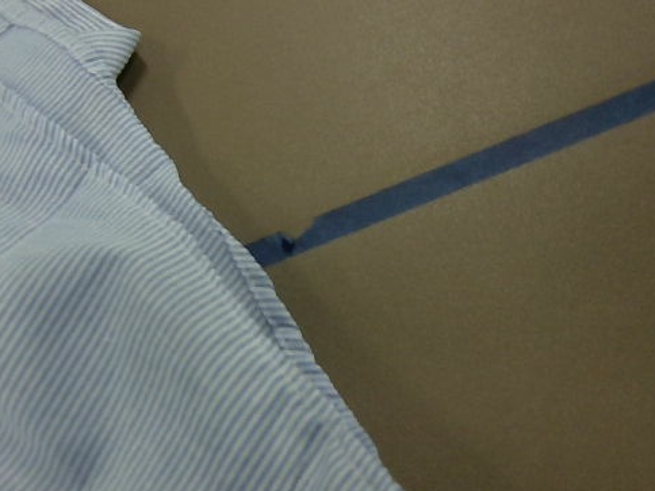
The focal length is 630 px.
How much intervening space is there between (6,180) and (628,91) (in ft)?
0.682

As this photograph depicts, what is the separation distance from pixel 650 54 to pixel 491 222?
77 millimetres

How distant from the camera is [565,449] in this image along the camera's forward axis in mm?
161

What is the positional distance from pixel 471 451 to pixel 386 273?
53 millimetres

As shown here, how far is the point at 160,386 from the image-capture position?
171 millimetres

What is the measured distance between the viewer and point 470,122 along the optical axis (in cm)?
20.2

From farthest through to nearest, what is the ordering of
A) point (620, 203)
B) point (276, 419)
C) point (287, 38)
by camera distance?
point (287, 38), point (620, 203), point (276, 419)

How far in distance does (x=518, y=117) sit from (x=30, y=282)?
157 millimetres

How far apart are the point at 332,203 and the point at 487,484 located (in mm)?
91

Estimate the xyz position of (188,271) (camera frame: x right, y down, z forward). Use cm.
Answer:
(-4.1, 0.8, 18.2)

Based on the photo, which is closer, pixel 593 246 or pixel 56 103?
pixel 593 246

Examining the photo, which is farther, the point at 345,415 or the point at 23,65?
the point at 23,65

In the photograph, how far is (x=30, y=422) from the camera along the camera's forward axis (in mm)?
171

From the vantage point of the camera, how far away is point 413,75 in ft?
0.701

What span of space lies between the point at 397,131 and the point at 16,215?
13.0 centimetres

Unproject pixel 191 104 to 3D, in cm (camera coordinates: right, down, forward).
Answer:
(-5.0, -5.2, 22.8)

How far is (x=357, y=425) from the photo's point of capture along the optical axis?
0.170 meters

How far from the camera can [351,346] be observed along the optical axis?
0.593 ft

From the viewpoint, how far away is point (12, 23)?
0.256 metres

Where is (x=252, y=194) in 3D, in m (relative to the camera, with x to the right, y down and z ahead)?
(-0.025, -0.017, 0.207)

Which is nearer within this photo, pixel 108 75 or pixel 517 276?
pixel 517 276

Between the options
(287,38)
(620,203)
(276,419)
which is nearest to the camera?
(276,419)

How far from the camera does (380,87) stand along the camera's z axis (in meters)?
0.214
